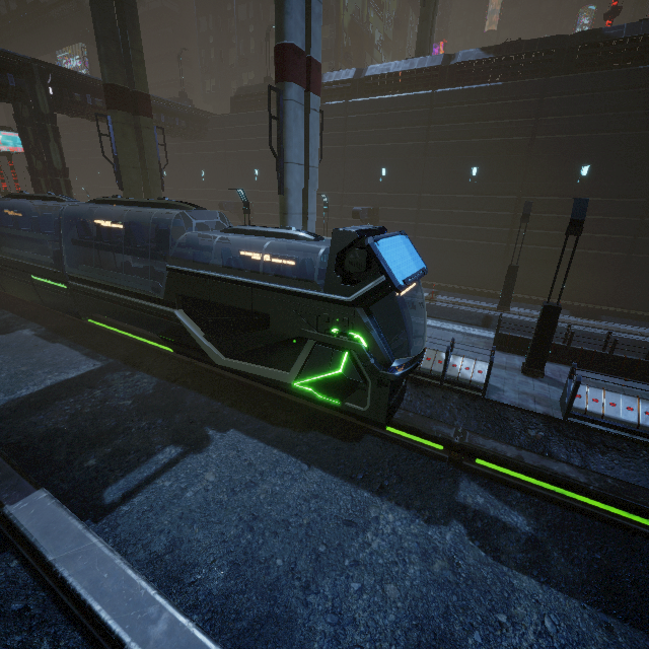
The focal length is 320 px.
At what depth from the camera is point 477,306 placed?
1822 cm

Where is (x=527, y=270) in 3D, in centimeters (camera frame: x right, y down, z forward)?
(1299, -347, 2073)

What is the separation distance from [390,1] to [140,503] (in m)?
56.6

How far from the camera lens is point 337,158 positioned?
24.6m

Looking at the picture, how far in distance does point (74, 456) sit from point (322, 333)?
7.20 metres

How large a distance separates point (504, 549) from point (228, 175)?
32.4 meters

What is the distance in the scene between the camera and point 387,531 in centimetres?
678

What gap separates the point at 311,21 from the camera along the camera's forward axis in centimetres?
1156

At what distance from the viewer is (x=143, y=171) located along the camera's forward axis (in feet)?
59.4

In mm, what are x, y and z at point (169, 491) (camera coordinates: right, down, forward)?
(-3585, 3868, 7523)

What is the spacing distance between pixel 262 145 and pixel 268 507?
2791 cm

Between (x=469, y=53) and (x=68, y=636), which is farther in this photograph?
(x=469, y=53)

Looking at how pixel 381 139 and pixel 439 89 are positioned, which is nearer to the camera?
pixel 439 89

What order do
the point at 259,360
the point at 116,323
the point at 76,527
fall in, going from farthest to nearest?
the point at 116,323
the point at 259,360
the point at 76,527

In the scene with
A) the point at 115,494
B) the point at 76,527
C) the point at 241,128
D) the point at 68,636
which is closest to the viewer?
the point at 68,636

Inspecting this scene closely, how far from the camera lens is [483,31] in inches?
2406

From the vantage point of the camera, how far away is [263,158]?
2753 cm

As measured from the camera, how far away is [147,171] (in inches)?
706

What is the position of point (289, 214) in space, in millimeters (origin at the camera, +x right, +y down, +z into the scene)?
(-1397, -4392, 12953)

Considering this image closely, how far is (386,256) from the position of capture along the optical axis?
7090 mm

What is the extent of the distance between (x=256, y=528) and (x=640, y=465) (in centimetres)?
931

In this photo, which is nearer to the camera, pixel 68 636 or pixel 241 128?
pixel 68 636

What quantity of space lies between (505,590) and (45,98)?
3016 centimetres
